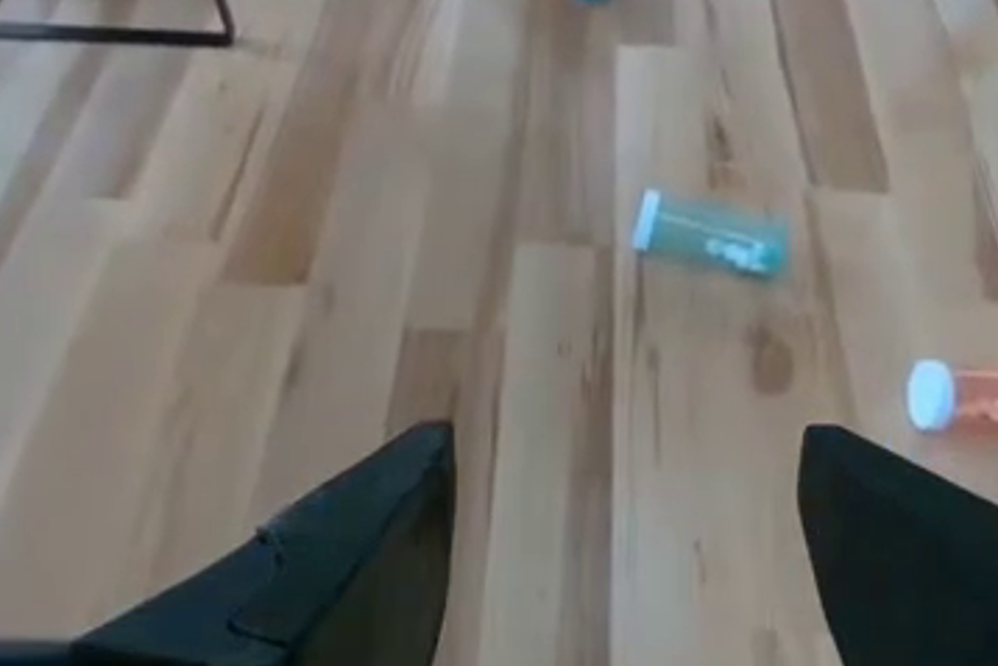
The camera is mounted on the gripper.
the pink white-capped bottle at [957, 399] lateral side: right
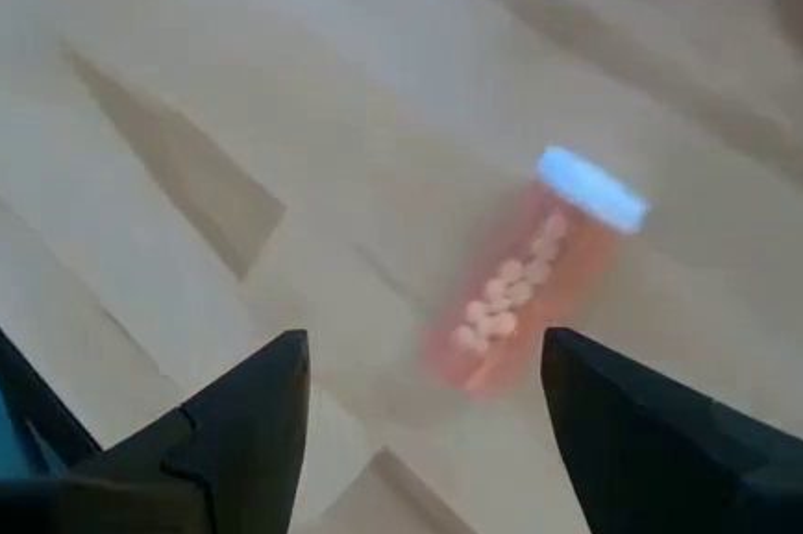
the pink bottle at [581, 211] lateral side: right
